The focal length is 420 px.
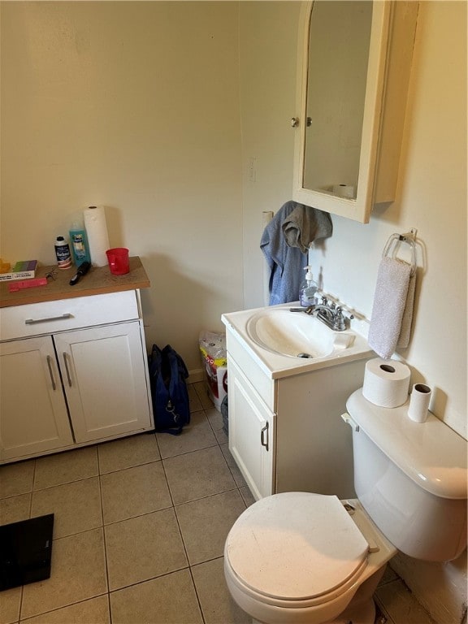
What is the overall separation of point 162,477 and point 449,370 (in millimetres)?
1348

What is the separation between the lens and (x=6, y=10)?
5.76 ft

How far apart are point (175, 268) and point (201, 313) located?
32 centimetres

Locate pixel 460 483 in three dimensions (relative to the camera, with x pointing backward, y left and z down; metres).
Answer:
(-1.03, -0.55, 0.42)

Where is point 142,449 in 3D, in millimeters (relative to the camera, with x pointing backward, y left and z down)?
(-2117, 458, 690)

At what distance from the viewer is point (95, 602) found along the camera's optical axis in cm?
145

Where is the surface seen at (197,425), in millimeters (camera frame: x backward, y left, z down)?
(-2275, 195, 610)

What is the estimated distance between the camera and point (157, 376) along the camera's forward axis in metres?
2.18

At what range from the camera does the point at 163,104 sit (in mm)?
2088

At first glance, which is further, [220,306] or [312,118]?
[220,306]

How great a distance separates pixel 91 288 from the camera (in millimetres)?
1841

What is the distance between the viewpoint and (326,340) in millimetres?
1550

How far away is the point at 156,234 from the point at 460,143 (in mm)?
1595

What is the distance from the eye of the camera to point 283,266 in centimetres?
181

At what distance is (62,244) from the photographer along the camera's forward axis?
6.77 ft

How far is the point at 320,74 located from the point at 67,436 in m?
1.89

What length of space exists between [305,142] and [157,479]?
155 centimetres

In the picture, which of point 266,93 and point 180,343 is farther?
point 180,343

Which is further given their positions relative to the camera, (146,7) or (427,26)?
(146,7)

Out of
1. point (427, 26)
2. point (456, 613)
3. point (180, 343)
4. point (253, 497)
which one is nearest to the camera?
point (427, 26)

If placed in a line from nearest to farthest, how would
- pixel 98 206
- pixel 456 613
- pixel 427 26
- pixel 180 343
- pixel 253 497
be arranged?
pixel 427 26 < pixel 456 613 < pixel 253 497 < pixel 98 206 < pixel 180 343

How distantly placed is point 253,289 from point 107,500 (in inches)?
51.6

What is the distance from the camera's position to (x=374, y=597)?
145cm
